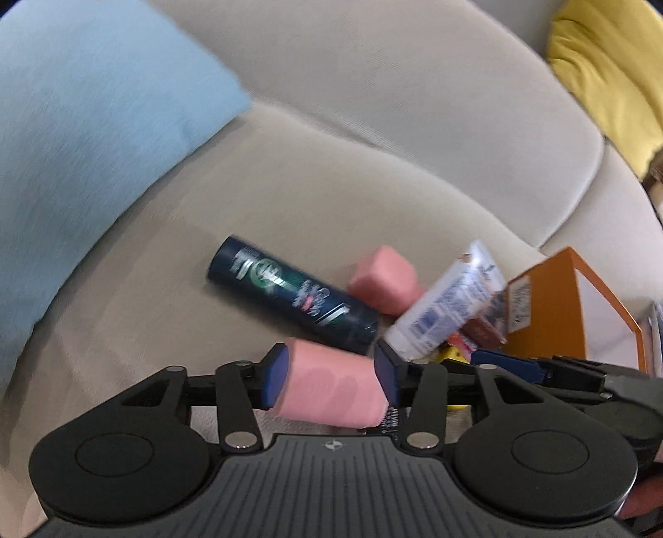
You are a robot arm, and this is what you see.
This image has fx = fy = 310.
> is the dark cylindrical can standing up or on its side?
It's lying on its side.
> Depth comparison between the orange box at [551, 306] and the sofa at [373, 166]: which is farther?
It would be the sofa.
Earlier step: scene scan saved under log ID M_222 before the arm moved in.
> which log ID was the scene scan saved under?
M_222
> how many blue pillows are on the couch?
one
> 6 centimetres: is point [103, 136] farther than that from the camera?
Yep.
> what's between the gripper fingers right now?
a pink block
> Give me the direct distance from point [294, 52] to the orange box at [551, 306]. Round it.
My estimate is 39 centimetres.
